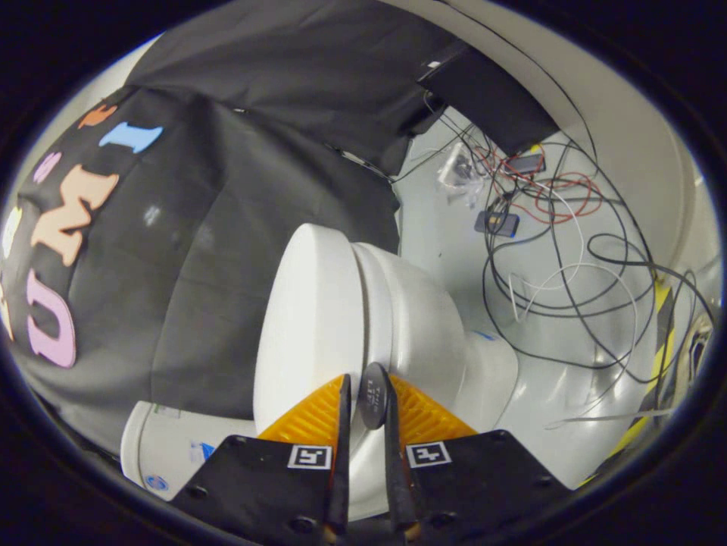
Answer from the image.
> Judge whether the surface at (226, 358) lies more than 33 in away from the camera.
No.
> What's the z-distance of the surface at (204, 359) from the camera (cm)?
Roughly 52.7 cm.
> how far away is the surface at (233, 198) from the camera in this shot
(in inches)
Roughly 26.2 in.
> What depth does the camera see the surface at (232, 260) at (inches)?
Roughly 25.0 in.
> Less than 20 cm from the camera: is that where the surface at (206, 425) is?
No.
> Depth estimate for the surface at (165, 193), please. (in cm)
Roughly 52.7 cm.
